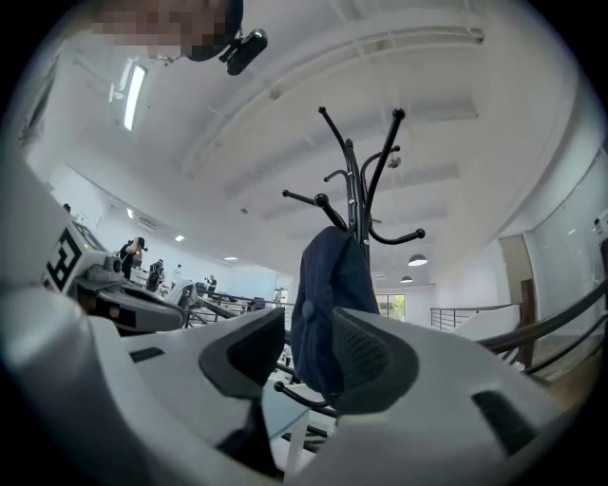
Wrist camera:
Operator: What's the z-distance of the point at 383,192 from the camera? I need it in meters.
Robot: 3.09 metres
Operator: Measure the point at 422,184 to the point at 295,249, straight line. I need it in meters.
Robot: 4.95 metres
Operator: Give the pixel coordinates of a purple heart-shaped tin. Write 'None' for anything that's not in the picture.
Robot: None
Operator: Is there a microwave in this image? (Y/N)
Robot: N
Operator: Report the depth difference of the point at 185,173 with respect to the cap seen at 328,305. I need it in meters. Write 'None' for anything that's not in the picture.
Robot: 2.59 metres
